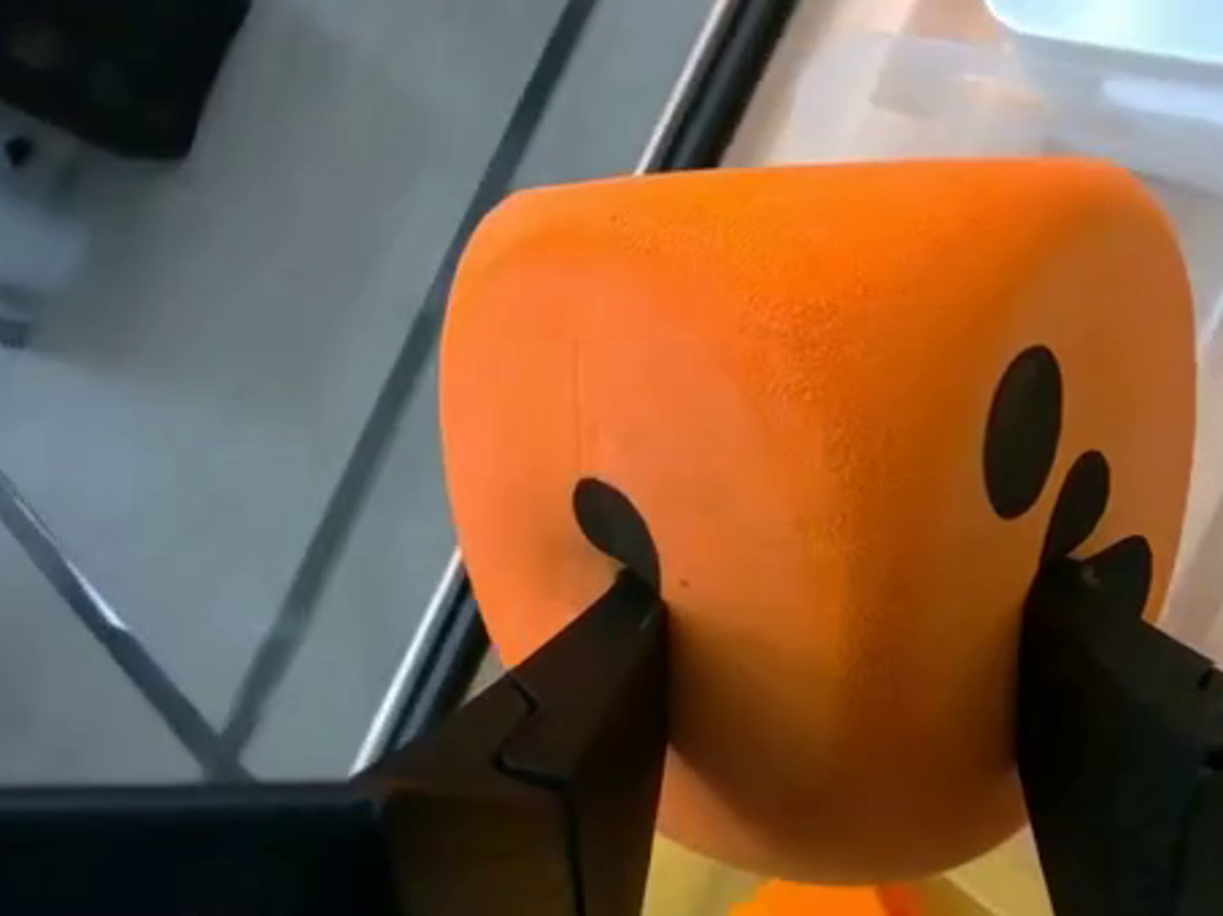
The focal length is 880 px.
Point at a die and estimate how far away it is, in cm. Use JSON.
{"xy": [819, 495], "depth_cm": 7.8}
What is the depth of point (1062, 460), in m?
0.091
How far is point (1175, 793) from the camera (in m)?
0.063
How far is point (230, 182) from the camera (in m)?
2.117
